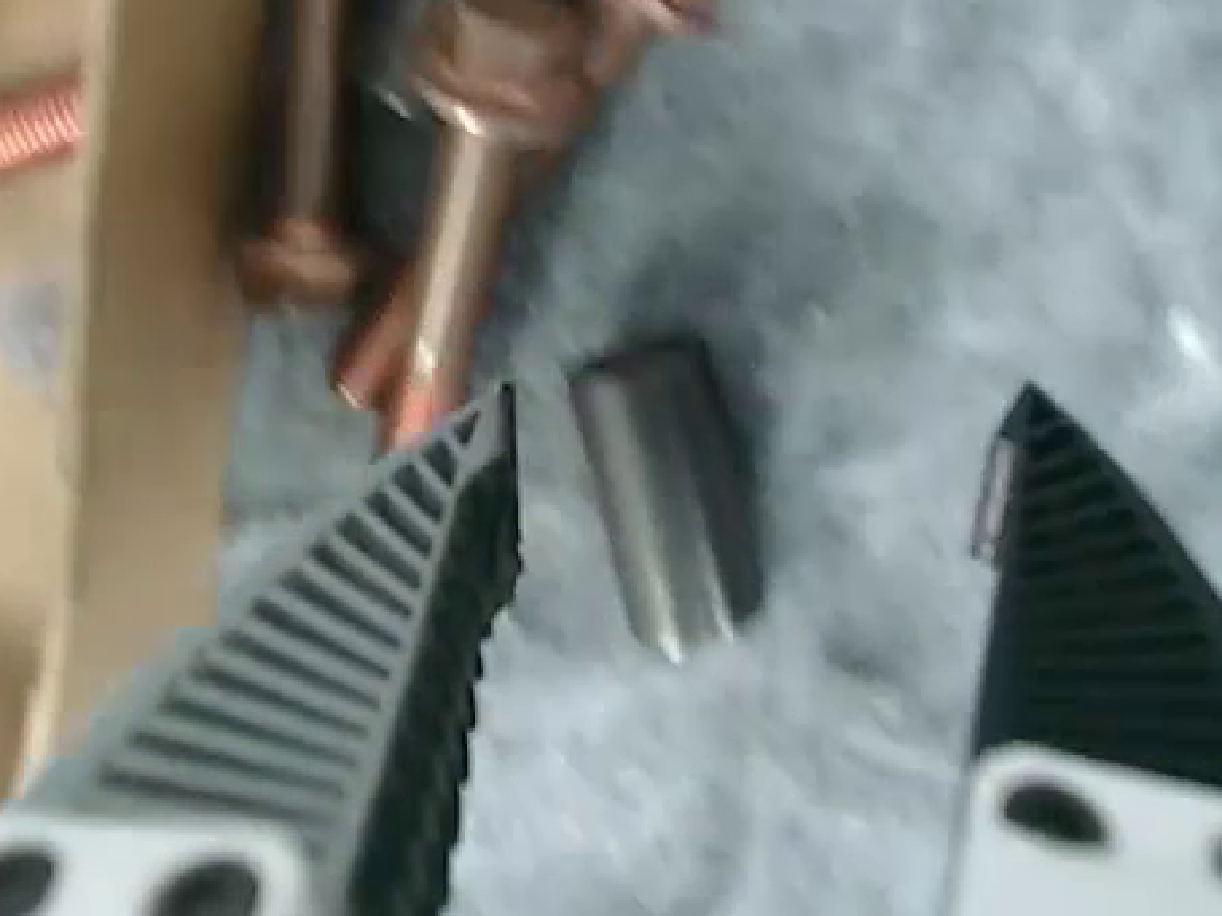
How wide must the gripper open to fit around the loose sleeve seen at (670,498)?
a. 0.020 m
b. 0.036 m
a
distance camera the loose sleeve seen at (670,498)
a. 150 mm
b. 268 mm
a
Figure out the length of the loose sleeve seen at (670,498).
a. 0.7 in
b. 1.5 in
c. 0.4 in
b
